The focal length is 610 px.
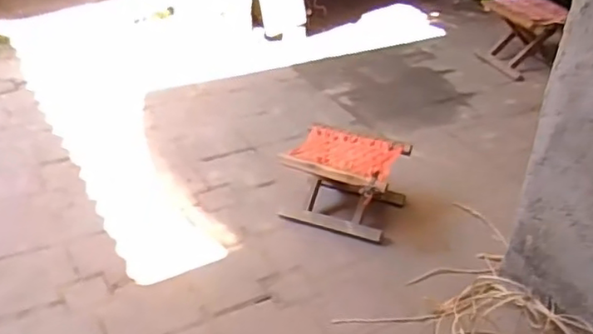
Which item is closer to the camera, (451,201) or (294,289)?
(294,289)

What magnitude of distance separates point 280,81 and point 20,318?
146.1 cm

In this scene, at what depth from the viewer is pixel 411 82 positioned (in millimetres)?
2525

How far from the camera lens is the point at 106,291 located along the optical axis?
1.396m

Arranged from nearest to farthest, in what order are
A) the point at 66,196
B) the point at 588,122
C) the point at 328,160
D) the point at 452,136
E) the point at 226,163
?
the point at 588,122 → the point at 328,160 → the point at 66,196 → the point at 226,163 → the point at 452,136

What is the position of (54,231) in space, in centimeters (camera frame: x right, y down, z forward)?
(-62.4, 17.1, 159.7)

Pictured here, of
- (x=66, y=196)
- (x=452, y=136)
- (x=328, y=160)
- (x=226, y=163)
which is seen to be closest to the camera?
(x=328, y=160)

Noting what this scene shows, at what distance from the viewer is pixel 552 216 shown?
1.247 meters

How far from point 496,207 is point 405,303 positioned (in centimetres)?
55.0

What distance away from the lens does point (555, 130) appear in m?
1.180

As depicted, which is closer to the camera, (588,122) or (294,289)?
(588,122)

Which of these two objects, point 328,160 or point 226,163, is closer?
point 328,160

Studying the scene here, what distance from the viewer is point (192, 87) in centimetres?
250.1

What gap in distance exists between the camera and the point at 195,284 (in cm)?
142.9

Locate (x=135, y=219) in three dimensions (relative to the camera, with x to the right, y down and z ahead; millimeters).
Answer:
(-429, 143, 1646)

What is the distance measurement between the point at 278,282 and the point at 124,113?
1095 millimetres

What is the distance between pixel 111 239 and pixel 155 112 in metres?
0.793

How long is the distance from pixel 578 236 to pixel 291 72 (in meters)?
1.656

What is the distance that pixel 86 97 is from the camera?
237.9 cm

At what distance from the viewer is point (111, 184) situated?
70.67 inches

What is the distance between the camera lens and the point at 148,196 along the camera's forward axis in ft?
5.735

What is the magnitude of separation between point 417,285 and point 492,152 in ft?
2.773

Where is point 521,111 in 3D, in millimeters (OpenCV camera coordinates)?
(869, -211, 2376)
